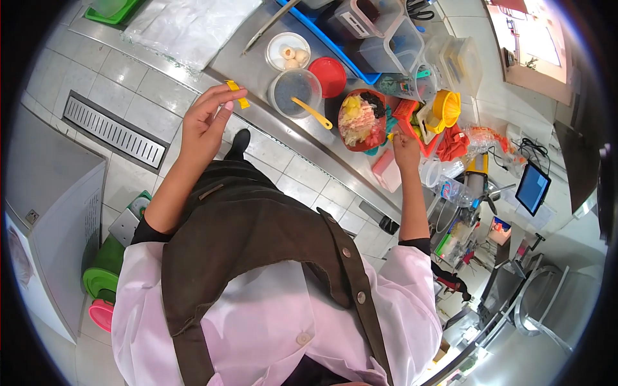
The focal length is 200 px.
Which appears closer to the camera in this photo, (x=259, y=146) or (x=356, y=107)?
(x=356, y=107)

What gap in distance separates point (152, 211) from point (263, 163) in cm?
115.3

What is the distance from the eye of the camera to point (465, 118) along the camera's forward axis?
24.84 inches

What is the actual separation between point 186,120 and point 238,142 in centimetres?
99.1

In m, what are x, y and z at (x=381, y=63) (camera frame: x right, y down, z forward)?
(0.158, -0.298, 0.357)

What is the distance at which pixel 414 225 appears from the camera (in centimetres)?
39.0

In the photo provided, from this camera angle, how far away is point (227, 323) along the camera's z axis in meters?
0.135

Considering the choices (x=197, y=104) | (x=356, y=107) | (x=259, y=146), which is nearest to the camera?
(x=197, y=104)

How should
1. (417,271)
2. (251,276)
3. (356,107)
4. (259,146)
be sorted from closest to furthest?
(251,276) → (417,271) → (356,107) → (259,146)

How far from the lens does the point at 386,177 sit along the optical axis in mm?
629

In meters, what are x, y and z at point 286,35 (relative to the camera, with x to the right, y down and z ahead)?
(-0.056, -0.367, 0.344)

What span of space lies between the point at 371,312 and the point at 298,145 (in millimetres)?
423

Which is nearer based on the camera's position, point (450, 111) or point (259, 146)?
point (450, 111)

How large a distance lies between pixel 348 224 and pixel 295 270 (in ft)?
6.222

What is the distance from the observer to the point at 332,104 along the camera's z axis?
1.578 ft

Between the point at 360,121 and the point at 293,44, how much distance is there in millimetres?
256

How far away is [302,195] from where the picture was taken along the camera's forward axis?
5.149 feet

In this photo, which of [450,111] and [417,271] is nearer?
[417,271]

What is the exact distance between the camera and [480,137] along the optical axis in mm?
613

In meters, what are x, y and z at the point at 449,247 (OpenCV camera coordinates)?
(1.318, 0.500, 1.506)

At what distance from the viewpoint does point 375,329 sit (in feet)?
0.549

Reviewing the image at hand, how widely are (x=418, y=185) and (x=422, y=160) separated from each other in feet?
0.992

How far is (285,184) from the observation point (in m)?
1.479
